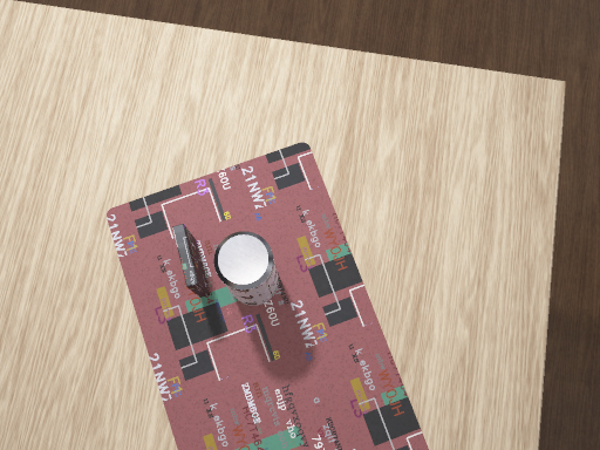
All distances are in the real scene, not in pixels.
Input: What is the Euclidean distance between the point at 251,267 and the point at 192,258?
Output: 8.5 cm.
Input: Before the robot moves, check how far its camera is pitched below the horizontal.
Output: 77 deg.
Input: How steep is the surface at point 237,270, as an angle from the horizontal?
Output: 0 deg.
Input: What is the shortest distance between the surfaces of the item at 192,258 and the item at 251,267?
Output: 2.3 cm.
